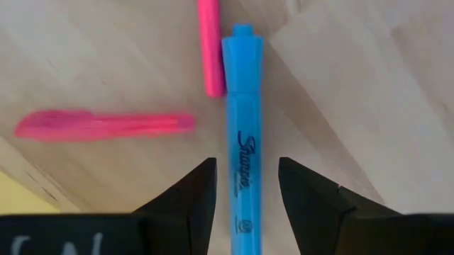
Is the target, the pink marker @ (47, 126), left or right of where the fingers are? left
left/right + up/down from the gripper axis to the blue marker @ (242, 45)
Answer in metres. left: 0.005 metres, then up: 0.056 metres
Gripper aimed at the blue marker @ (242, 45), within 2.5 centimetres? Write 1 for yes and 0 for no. 0
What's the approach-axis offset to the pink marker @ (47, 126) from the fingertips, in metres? roughly 0.012 metres
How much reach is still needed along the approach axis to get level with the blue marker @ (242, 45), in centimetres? roughly 0.6 centimetres
